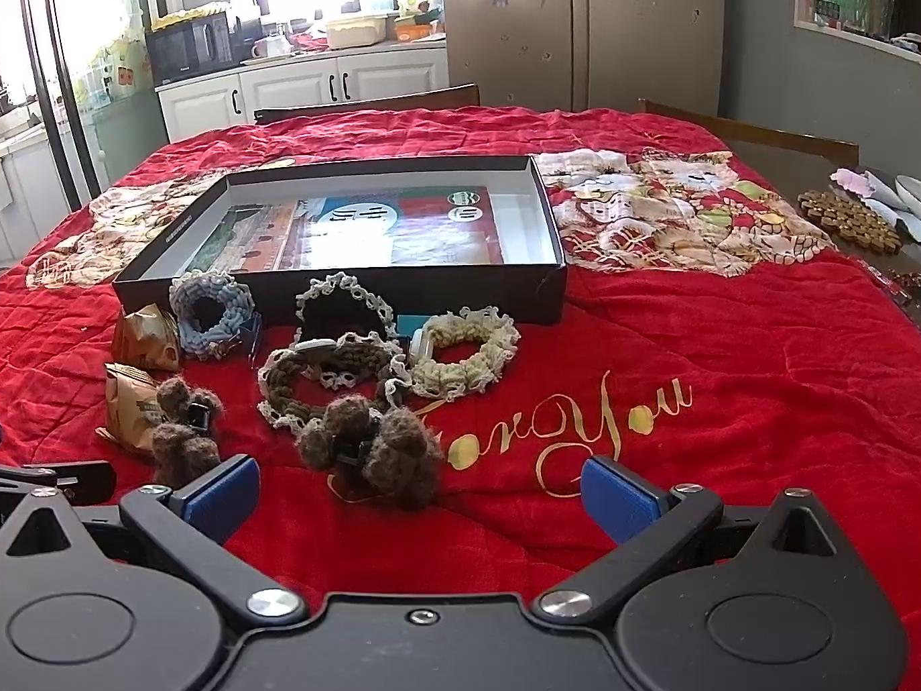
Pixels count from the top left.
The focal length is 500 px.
Prompt: Is the claim 'the cloth located at (758, 382) is not on the left side of the photo' correct?
Response: yes

Prompt: Would taping a card over the right half of the image leave the black microwave located at (188, 48) mostly uncovered?
Response: yes

Prompt: Which of the black microwave located at (188, 48) or the brown fuzzy clip located at (389, 457) would throw a shadow covering more area if both stood equally far from a single light?
Response: the black microwave

Prompt: Would you be wrong to say the cloth located at (758, 382) is in neither the centre nor the left of the picture?
Response: no

Prompt: For someone facing the lens head-on, which arm, right or left, could reach the black microwave located at (188, 48) without crossing their body?
Response: right

